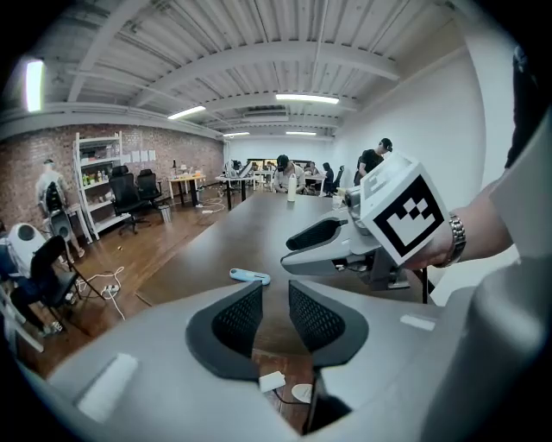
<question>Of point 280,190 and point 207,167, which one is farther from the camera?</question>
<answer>point 207,167</answer>
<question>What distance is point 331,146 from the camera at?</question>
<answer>5.46 m</answer>
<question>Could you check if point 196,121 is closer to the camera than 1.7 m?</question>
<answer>no</answer>
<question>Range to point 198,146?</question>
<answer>4.69 m</answer>
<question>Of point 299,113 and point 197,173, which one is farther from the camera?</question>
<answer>point 299,113</answer>
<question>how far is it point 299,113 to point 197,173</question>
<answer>4.15 m</answer>
